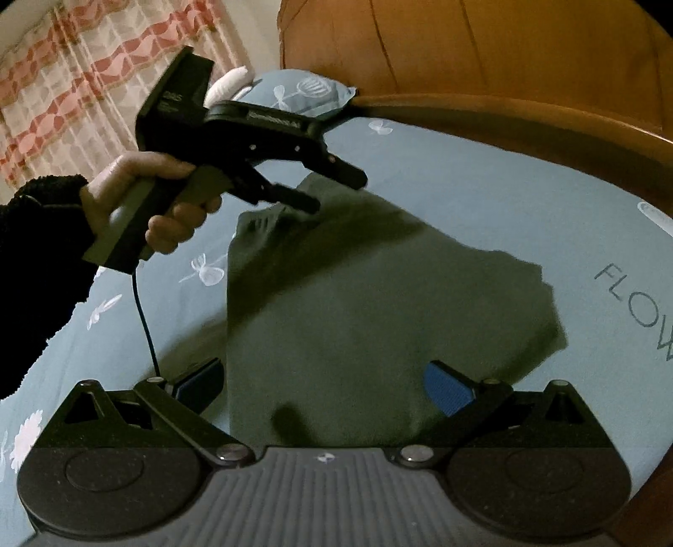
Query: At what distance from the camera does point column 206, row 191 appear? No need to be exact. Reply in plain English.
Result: About 23cm.
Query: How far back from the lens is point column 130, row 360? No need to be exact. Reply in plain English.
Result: I'd estimate 27cm.
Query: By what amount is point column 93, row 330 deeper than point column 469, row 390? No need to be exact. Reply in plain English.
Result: It's 29cm farther away.
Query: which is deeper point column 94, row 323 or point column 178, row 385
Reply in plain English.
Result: Point column 94, row 323 sits farther back.
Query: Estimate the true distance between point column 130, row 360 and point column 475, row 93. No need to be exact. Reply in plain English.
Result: I get 53cm.
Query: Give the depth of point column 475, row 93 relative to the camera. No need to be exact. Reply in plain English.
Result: 33cm from the camera.
